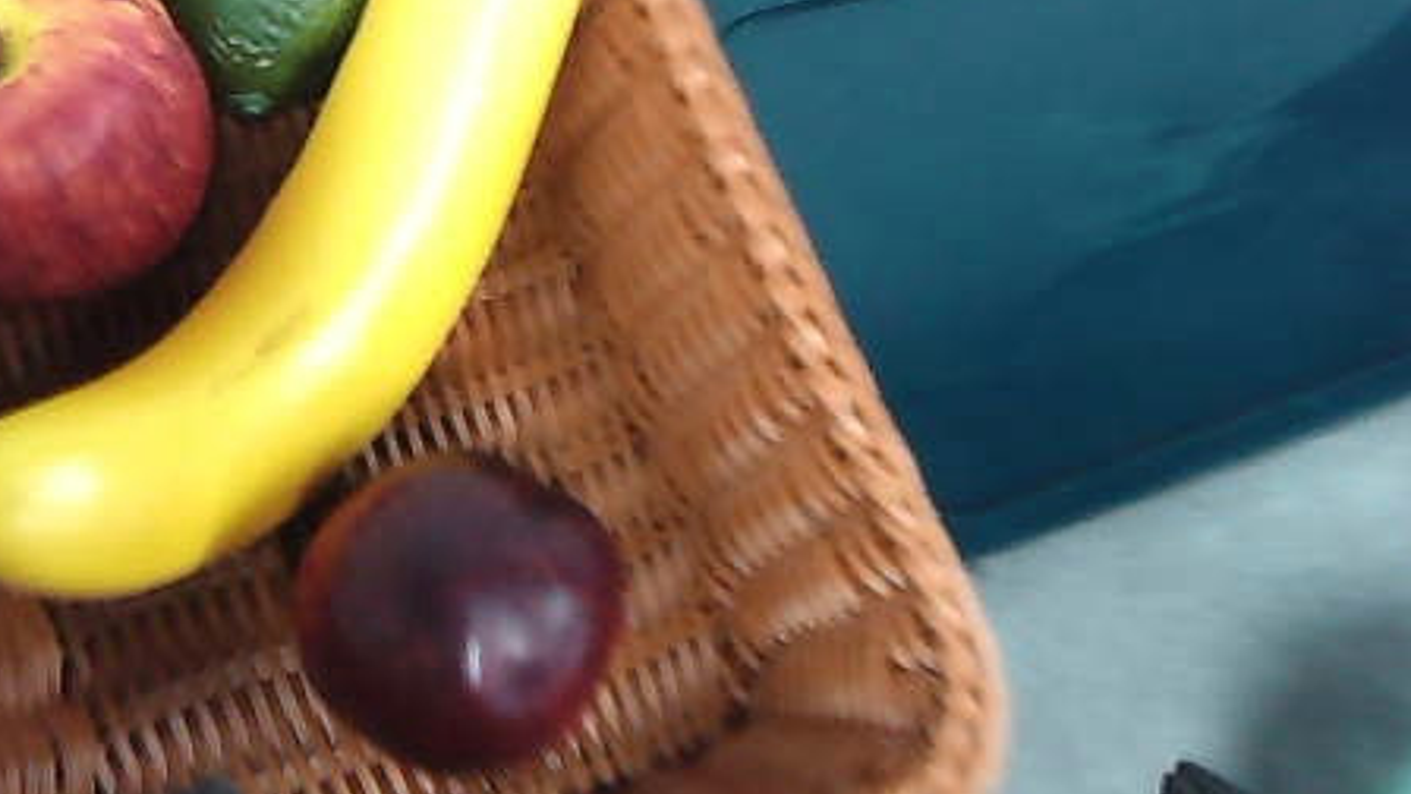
Find the real distance, not the image one, between the red apple at [1, 96] and the plum at [458, 609]. [cm] Return JSON.
Answer: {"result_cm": 12.1}
the dark green tray vs the yellow banana, which is further away
Return JSON.
Answer: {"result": "dark green tray"}
Is the plum more than 10 cm in width? Return JSON.
Answer: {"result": false}
please estimate depth for the wicker basket
[cm] Return JSON.
Answer: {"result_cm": 30.0}
